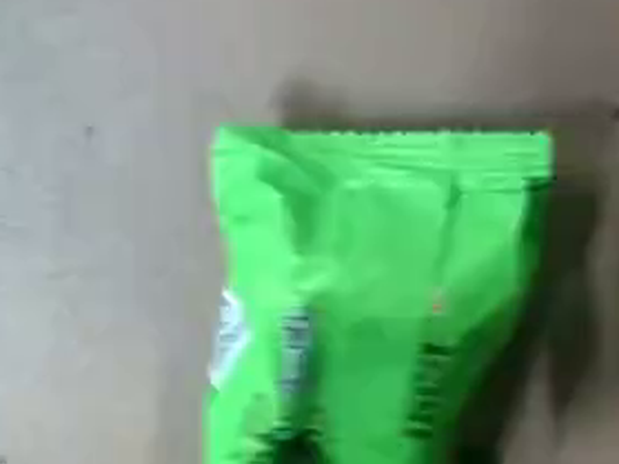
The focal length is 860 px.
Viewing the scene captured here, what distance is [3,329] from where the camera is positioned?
0.197 m

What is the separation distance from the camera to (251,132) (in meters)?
0.153

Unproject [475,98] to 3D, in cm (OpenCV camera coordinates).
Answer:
(3.2, -2.5, 16.0)

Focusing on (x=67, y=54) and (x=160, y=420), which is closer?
(x=67, y=54)

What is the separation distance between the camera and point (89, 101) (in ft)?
0.578

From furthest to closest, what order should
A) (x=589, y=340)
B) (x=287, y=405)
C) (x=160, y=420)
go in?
(x=160, y=420) > (x=589, y=340) > (x=287, y=405)

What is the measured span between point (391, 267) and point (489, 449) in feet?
0.204

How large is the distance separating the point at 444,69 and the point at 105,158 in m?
0.071

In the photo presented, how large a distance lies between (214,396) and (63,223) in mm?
52

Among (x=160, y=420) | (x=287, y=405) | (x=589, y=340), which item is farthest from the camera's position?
(x=160, y=420)

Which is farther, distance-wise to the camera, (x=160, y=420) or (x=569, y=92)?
(x=160, y=420)

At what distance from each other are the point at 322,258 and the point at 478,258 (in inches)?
1.01

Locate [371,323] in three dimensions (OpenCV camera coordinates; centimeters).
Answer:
(1.0, 1.5, 14.1)

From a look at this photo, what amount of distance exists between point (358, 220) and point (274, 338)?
0.079ft

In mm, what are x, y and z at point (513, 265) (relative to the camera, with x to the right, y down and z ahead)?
(34, 6, 142)

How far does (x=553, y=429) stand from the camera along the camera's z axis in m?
0.178

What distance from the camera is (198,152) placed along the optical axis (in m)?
0.175

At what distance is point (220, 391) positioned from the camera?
0.159 m

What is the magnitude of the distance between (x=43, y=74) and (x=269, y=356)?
7.5 centimetres

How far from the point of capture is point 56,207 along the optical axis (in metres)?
0.185

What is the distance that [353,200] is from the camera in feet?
0.480

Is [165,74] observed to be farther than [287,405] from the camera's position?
Yes

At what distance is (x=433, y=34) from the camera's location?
0.517 feet
